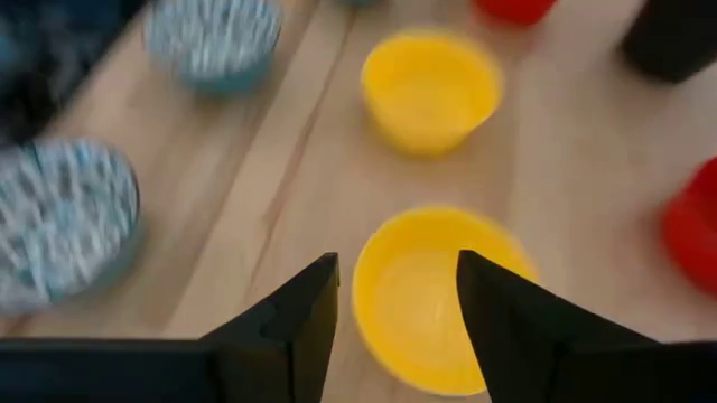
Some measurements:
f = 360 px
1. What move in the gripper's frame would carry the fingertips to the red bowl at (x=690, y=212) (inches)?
right: 9.2 inches, down: 1.7 inches, forward: 5.9 inches
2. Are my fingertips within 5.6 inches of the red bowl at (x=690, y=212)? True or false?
false
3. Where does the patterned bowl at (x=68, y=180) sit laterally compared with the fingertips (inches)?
left: 8.5 inches
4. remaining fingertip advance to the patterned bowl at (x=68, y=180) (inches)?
5.8 inches
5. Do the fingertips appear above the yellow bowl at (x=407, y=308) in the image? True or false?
true
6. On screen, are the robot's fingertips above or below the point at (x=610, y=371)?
above
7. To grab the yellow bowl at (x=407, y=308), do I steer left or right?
right
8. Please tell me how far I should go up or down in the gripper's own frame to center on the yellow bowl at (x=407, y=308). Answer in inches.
down: 4.0 inches
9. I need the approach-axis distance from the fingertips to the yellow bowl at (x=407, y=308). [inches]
4.5 inches
